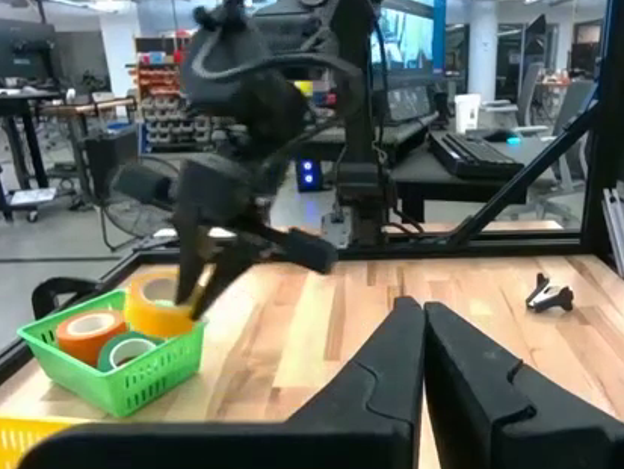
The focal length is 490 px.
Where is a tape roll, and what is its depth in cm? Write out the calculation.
Location: (82, 335)
Edge pixels: (68, 353), (108, 310)
Size in the image = √((108 - 68)² + (353 - 310)²) = 59 px
Actual size ≈ 5.6 cm
Depth = focal length × actual size / size in the image = 490 × 5.6 / 59 = 46.5 cm
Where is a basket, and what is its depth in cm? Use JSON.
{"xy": [123, 389], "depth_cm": 42.0}
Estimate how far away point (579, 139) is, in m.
0.758
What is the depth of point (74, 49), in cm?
413.1
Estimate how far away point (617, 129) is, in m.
0.706
